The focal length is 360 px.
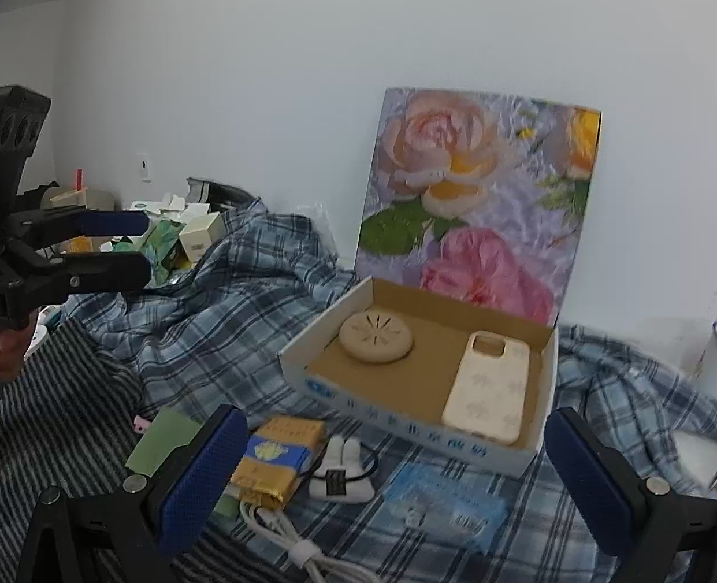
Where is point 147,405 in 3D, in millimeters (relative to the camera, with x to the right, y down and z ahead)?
(-216, 111, 301)

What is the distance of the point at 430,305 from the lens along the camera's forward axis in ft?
1.399

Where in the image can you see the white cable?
[314,561]

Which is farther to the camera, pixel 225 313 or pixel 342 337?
pixel 225 313

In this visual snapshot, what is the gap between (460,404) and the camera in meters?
0.304

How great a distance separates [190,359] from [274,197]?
0.395 metres

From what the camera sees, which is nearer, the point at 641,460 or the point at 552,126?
the point at 641,460

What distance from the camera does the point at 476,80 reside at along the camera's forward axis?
39.4 cm

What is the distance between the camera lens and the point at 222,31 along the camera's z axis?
0.587 m

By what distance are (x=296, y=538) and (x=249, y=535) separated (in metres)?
0.040

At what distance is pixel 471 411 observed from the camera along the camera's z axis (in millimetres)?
295

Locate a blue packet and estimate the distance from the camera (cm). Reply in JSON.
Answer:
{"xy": [446, 503], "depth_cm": 20.1}

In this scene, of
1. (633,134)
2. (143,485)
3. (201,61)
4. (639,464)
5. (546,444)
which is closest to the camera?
(143,485)

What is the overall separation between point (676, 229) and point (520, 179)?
0.227m

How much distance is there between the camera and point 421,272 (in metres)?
0.475

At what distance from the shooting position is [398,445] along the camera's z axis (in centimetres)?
28.1

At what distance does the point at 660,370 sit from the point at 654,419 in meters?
0.097

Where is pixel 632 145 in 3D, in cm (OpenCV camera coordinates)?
(33.2, -18.8, 31.5)

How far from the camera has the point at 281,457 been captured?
9.08 inches
